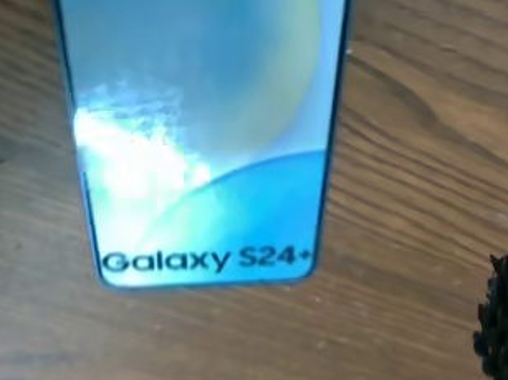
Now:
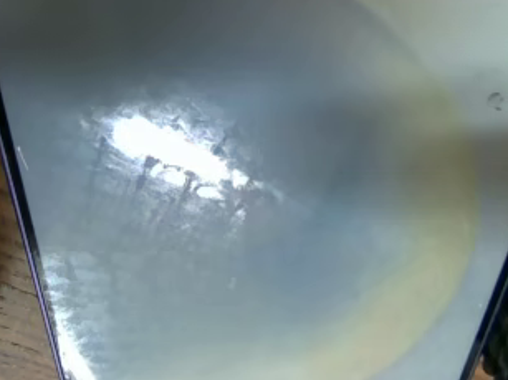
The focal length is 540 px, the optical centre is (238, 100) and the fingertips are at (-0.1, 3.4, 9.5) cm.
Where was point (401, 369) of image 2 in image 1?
[293, 130]
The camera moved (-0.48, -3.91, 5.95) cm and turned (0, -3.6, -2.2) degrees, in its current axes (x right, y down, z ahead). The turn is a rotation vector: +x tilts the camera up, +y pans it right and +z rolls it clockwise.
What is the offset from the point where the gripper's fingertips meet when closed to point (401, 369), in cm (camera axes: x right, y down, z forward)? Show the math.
In image 1: (293, 130)
Lens distortion: small
With the camera's turn undone = (293, 130) rotated by (0, 3.6, 2.2) degrees = (326, 133)
Disparity in y = 133 - 369 = -236 px
Pixels from centre = 133 - 100 = 33 px
Depth = (focal length · move down - pixels from centre · move ahead) / disparity = (540 · (-3.91) - 33 · 5.95) / (-236) = (-2111.4 - 196.35) / (-236) = -2307.75 / (-236) = 9.8 cm
Right of the camera = (x - centre x) · depth / focal length = (401 - 238) · 9.8 / 540 = 3.0 cm
Down from the camera = (y - centre y) · depth / focal length = (369 - 100) · 9.8 / 540 = 4.9 cm
From the fingertips = (right, down, depth) - fingertips = (3.0, 4.9, 9.8) - (-0.1, 3.4, 9.5) = (3.1, 1.5, 0.3) cm
Between the fingers? maybe
